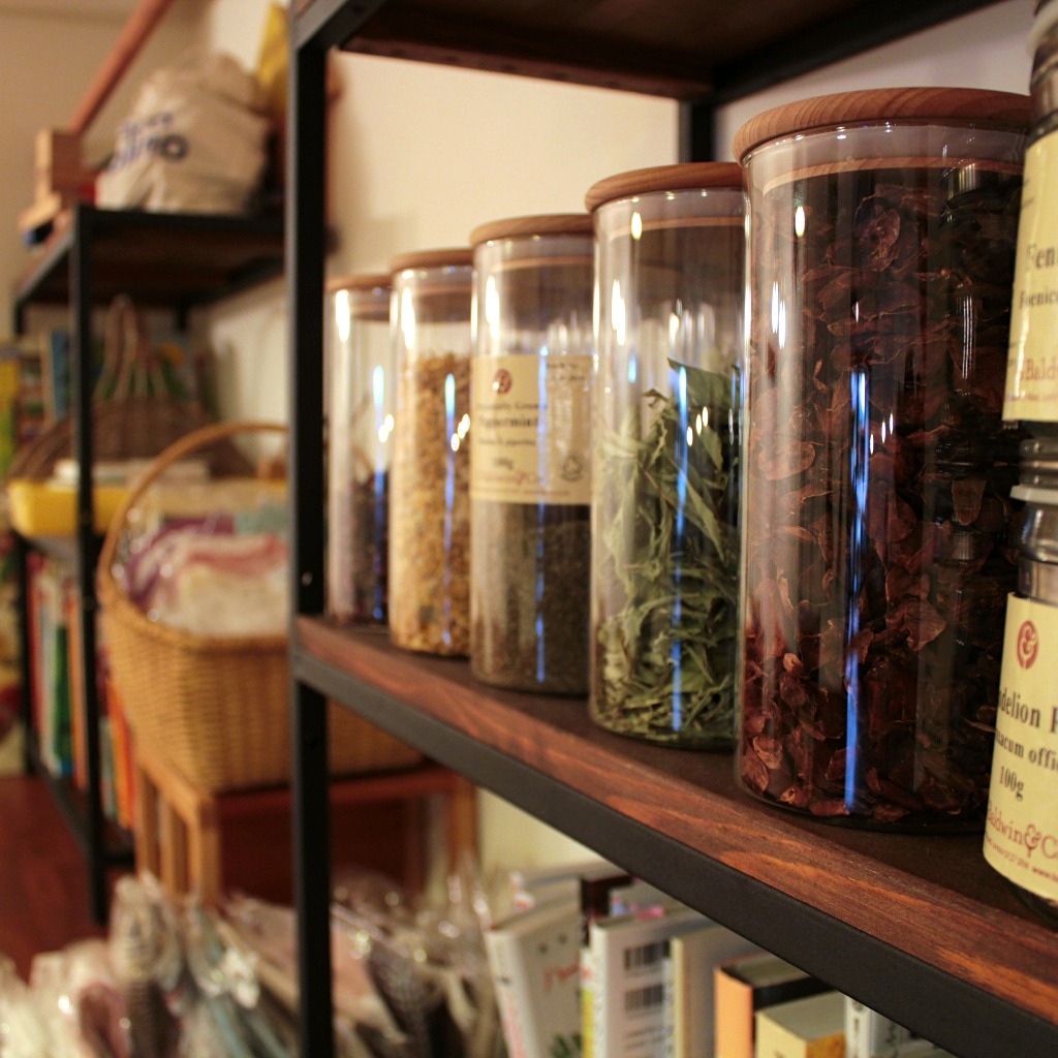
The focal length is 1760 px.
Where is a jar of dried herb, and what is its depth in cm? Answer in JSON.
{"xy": [878, 448], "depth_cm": 61.2}
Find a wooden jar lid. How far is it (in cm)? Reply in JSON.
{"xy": [888, 112], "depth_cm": 61.0}
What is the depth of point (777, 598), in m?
0.630
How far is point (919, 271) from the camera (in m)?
0.608
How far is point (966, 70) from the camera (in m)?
0.790
